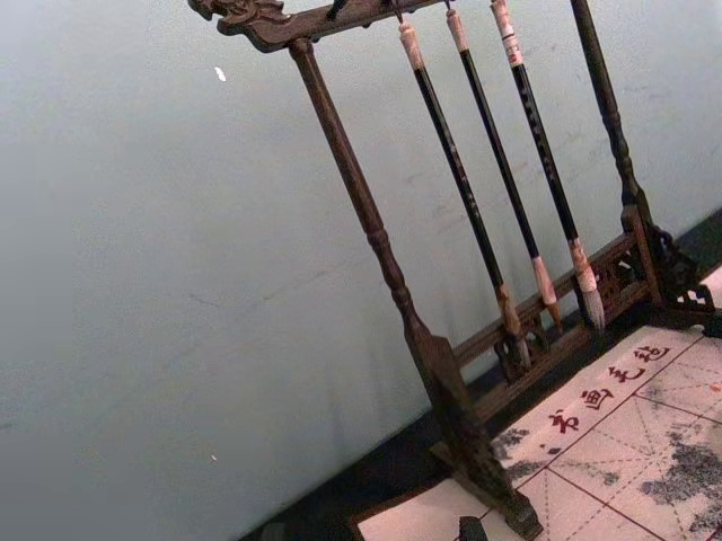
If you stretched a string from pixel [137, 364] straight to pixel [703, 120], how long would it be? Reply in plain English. 64.6 cm
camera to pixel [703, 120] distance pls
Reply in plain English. Approximately 51.3 cm.
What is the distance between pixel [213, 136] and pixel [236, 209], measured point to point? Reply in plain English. About 5.7 cm, straight-line.
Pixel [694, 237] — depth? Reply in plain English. Pixel [694, 237] sits about 46.8 cm away.
